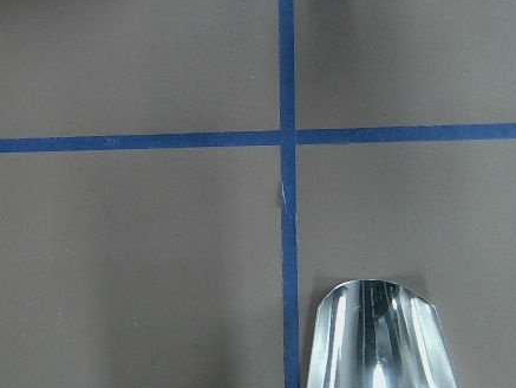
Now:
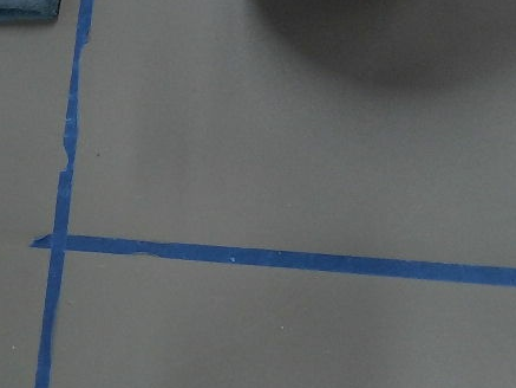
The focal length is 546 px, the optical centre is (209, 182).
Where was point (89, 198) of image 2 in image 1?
out of view
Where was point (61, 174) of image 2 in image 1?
out of view
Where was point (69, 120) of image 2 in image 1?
out of view
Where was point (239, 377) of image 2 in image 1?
out of view
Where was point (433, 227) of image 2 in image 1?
[36, 110]
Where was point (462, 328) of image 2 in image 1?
[58, 186]
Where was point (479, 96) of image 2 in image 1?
[67, 3]
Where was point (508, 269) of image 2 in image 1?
[89, 137]
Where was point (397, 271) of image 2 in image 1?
[11, 148]
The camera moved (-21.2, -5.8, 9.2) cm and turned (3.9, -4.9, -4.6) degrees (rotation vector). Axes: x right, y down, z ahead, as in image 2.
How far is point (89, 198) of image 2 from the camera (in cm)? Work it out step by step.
Same point in image 1: out of view, so can't triangulate
Estimated depth ~ 35.0 cm
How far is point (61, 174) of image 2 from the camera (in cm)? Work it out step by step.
Same point in image 1: out of view, so can't triangulate
Estimated depth ~ 35.6 cm
